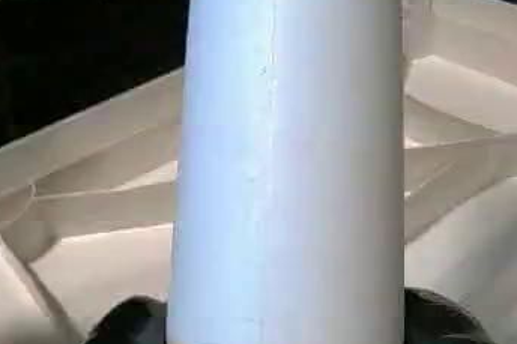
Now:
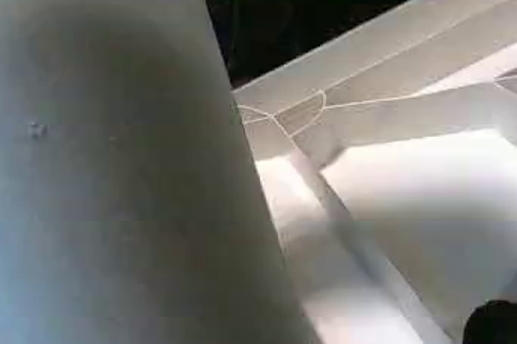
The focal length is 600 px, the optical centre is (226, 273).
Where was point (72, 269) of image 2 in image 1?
out of view
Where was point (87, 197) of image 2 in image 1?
out of view
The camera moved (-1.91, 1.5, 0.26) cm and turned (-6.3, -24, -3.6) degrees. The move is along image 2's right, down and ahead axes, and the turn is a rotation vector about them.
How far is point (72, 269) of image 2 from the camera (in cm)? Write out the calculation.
Match in image 1: out of view, so can't triangulate
Depth by eye ≈ 6.2 cm
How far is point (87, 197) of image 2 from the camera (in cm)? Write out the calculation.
Match in image 1: out of view, so can't triangulate
Depth by eye ≈ 6.0 cm
